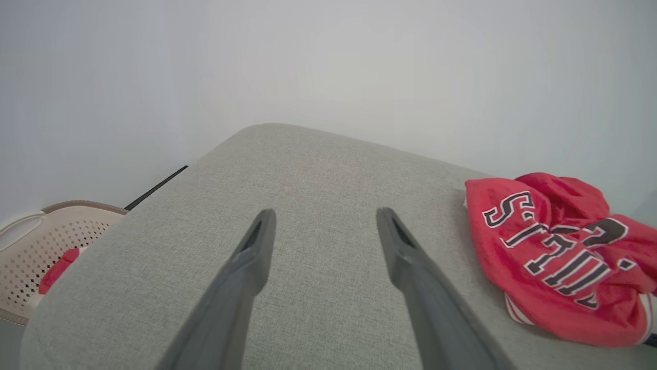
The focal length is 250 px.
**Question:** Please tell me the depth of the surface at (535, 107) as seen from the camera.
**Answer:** Maybe 56.9 centimetres.

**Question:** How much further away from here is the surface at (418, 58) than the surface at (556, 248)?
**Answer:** About 32.0 centimetres.

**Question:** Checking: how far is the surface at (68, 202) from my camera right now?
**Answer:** Approximately 55.0 centimetres.

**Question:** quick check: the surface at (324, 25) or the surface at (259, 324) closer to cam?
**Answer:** The surface at (259, 324), I think.

